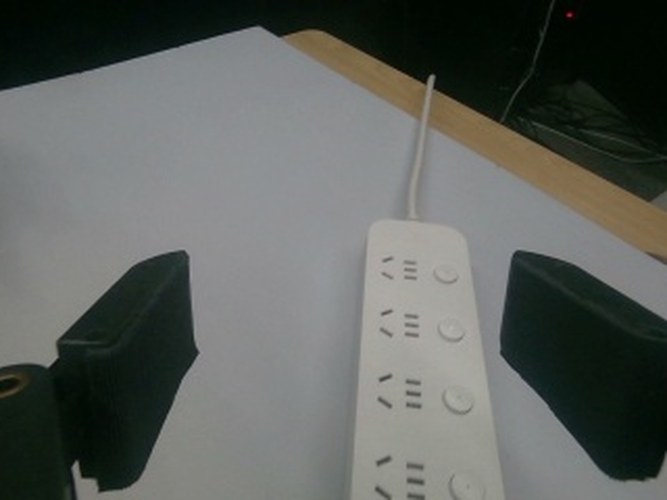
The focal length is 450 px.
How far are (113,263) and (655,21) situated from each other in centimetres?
203.0

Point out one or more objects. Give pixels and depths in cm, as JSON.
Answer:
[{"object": "power strip", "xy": [413, 355], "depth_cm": 24.7}]

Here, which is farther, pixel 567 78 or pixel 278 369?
pixel 567 78

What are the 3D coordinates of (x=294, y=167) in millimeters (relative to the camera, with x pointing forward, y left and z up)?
(407, 35, 74)

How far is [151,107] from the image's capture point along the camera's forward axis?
0.461 metres

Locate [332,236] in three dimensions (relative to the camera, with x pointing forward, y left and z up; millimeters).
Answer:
(351, 2, 10)

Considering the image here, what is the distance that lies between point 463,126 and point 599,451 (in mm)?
482

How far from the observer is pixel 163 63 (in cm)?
53.0

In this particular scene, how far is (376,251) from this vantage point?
11.78 inches

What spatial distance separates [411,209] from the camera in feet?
1.137

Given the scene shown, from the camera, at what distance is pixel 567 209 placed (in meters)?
0.396

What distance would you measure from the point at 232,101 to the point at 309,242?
0.740ft

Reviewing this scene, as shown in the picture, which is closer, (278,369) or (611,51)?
(278,369)

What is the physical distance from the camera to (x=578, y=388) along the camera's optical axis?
0.267ft

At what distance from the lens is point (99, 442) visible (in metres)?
0.063

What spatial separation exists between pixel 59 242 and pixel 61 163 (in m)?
0.103

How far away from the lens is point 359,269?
0.330 metres

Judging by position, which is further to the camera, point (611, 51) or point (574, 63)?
point (574, 63)
